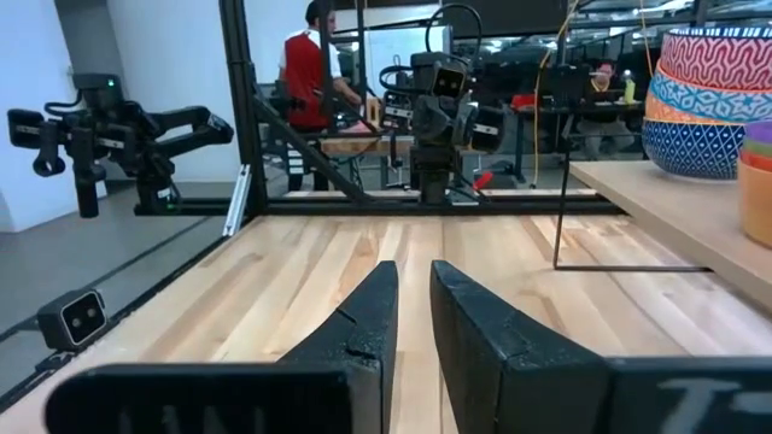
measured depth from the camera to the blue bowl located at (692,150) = 34.5 centimetres.
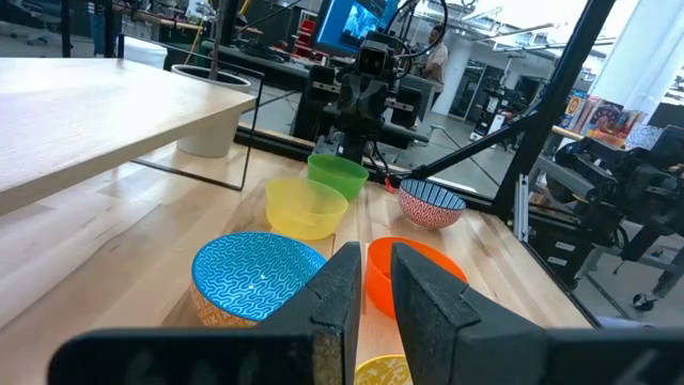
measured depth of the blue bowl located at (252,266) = 29.6 centimetres.
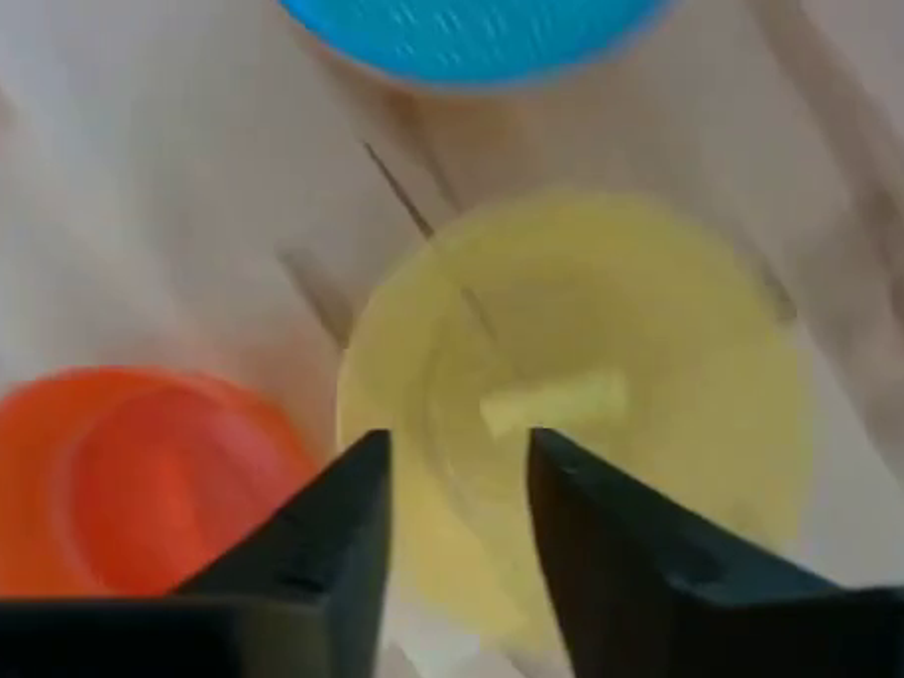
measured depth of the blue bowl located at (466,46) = 14.3 centimetres.
